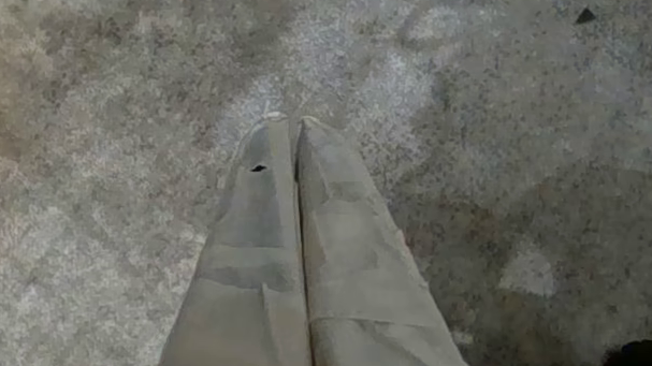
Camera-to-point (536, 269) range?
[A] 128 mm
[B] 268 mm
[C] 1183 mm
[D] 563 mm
[D]
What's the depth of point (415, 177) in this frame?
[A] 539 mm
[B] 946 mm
[A]
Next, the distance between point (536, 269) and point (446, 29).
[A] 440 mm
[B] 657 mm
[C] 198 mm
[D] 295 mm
[C]
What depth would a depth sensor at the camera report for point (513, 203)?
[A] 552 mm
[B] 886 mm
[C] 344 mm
[A]
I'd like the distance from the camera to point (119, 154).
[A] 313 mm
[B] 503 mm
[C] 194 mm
[B]
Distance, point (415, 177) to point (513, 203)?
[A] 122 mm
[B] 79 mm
[B]
